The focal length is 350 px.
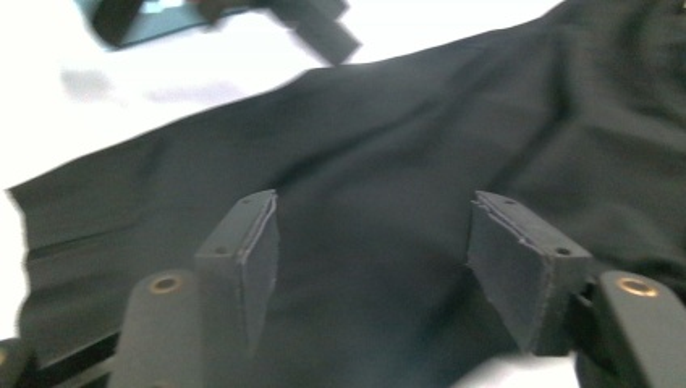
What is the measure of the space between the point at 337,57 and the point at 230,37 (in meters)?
0.13

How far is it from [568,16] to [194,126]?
1.001ft

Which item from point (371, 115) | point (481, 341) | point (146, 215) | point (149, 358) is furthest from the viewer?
point (371, 115)

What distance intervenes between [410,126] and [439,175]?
40 millimetres

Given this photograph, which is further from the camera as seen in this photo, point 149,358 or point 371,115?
point 371,115

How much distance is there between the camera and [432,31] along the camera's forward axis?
277mm

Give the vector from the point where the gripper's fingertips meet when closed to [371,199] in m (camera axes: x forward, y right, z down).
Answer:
(0.070, 0.006, -0.003)

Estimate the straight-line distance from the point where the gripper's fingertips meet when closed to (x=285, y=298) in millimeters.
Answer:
65

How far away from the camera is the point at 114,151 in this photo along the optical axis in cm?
20.7

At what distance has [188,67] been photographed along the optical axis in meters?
0.26

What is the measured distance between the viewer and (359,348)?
14.2cm

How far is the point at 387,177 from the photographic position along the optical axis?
0.626 feet

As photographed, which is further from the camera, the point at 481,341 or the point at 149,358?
the point at 481,341

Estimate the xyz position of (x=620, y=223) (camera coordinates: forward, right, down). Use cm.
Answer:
(17.1, 13.6, 1.5)

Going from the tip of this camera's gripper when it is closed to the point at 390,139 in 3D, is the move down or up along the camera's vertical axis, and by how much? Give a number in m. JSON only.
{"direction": "up", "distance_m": 0.038}

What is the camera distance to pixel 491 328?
144 millimetres

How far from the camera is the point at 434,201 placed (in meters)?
0.18

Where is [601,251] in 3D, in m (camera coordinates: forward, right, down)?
(0.162, 0.120, 0.027)

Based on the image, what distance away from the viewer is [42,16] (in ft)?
0.98

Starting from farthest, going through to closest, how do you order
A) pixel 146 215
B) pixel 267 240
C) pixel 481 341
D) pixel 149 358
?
pixel 146 215, pixel 481 341, pixel 267 240, pixel 149 358

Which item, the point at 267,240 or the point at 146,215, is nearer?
the point at 267,240

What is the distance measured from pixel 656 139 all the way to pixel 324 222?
200 millimetres

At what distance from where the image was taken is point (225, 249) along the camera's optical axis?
68 millimetres

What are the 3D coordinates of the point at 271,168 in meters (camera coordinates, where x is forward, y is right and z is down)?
(0.195, -0.039, -0.014)

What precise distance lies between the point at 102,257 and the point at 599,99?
0.991 feet

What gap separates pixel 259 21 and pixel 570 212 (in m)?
0.27

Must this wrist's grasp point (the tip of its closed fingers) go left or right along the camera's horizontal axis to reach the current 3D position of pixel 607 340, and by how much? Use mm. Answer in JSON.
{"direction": "right", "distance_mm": 35}
